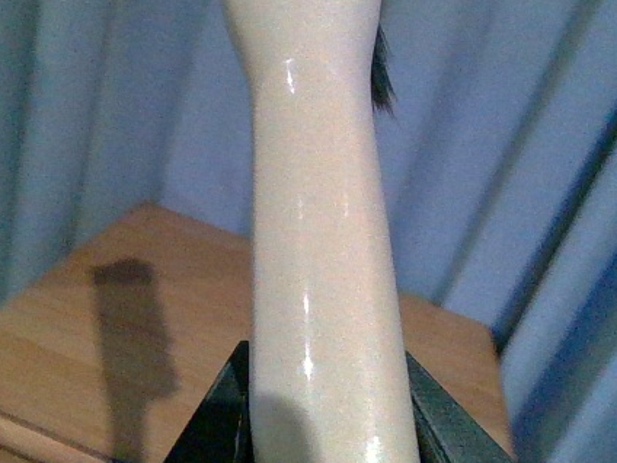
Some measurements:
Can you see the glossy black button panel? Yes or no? no
What's the depth of the wooden bedside table at pixel (169, 316) in this frame? 57.5 centimetres
